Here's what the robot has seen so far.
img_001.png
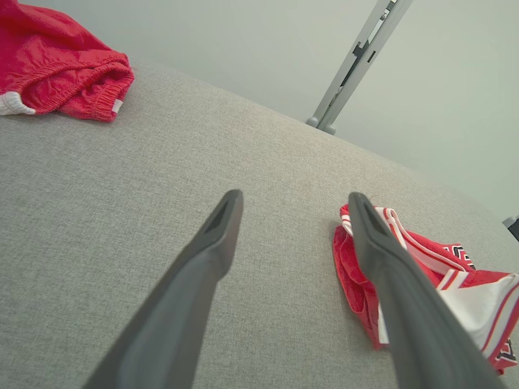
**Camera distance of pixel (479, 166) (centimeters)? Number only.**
92.4

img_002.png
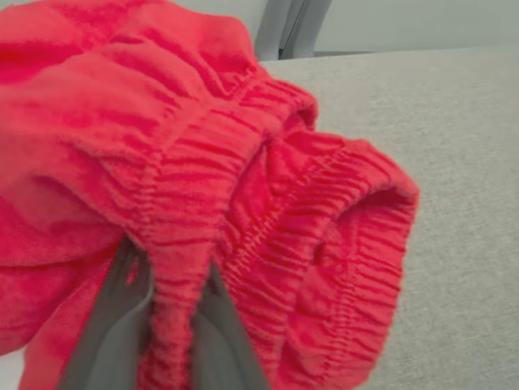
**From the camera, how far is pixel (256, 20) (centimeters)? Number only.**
73.2

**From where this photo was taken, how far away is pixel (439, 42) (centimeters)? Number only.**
92.7

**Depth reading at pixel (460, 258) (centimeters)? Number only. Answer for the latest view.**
29.6

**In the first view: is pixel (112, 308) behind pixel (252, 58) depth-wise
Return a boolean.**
False

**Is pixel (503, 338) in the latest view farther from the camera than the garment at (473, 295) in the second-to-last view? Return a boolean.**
True

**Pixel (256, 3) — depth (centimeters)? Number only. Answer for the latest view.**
70.5

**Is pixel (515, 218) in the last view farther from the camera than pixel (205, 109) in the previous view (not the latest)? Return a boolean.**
False

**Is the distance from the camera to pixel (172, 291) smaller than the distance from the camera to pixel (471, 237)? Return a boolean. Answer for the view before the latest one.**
True

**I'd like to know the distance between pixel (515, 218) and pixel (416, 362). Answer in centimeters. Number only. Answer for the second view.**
13.8

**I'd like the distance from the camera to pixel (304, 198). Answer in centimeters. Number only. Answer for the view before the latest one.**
32.9

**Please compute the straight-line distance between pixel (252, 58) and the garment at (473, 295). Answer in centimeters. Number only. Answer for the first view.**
76.6

